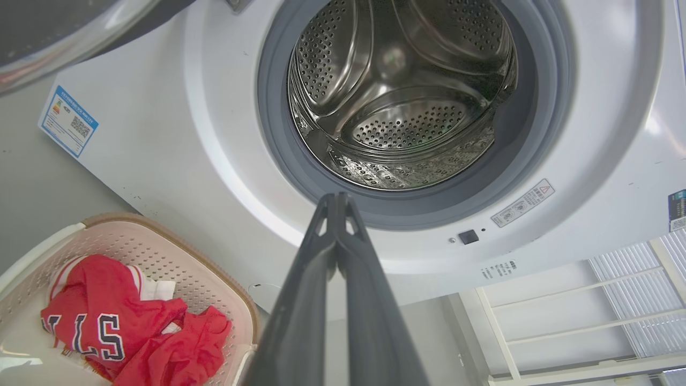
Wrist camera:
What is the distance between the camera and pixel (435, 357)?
~120.2 cm
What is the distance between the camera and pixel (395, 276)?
~44.0 cm
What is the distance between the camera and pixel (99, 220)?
~31.6 cm
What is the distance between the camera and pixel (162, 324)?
~37.1 cm
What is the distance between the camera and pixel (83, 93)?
~34.4 cm
